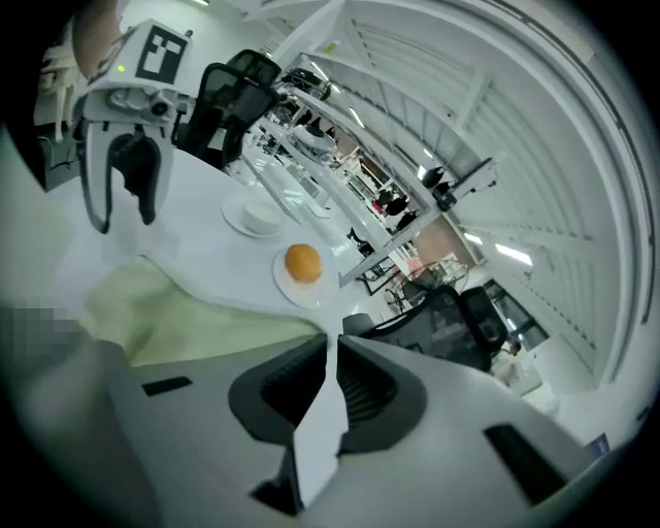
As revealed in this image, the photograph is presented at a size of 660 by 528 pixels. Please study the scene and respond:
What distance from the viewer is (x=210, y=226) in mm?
254

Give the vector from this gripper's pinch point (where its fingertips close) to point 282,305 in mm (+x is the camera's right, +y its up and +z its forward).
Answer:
(-82, -26, 160)

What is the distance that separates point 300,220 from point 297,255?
1008 millimetres

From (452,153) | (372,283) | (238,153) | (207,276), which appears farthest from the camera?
(372,283)

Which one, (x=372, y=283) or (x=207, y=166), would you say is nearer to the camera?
(x=207, y=166)

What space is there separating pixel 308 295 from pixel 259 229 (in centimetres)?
17.2

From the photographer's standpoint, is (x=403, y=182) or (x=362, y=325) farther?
(x=403, y=182)

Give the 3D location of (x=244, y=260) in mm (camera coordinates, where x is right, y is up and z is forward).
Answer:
(-161, 2, 269)

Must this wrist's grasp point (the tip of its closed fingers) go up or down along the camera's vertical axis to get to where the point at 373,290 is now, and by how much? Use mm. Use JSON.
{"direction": "down", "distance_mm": 466}

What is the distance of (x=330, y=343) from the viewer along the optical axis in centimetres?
28.4

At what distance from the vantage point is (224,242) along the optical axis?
257mm

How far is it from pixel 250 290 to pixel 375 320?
7.718ft

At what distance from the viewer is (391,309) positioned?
2.823 m

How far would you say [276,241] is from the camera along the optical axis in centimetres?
35.9

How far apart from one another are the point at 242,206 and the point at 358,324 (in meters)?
0.543

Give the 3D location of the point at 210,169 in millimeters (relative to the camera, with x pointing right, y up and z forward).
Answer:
(-340, 259, 336)

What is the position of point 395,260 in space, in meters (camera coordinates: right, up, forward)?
(0.941, 0.018, 2.194)

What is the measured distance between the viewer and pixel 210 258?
22.2 cm

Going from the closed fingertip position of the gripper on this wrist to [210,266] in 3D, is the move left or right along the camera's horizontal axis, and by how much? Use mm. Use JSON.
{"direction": "left", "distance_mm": 188}

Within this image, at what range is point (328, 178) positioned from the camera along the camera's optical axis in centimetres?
116.1

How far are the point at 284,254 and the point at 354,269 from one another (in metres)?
0.765

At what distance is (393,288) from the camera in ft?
11.367

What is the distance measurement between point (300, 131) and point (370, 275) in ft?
8.568

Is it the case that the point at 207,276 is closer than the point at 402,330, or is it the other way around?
the point at 207,276

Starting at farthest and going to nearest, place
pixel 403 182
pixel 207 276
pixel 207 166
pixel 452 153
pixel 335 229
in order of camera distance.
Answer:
pixel 335 229
pixel 403 182
pixel 452 153
pixel 207 166
pixel 207 276

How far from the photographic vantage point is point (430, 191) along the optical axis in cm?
118.0

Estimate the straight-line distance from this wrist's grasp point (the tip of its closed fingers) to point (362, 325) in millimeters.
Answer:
529
